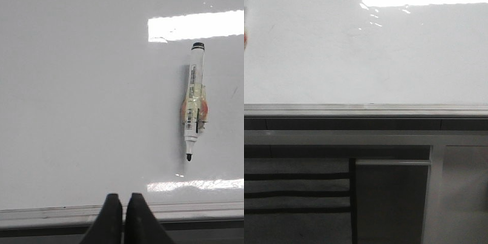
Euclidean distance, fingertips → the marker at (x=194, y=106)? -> 239 mm
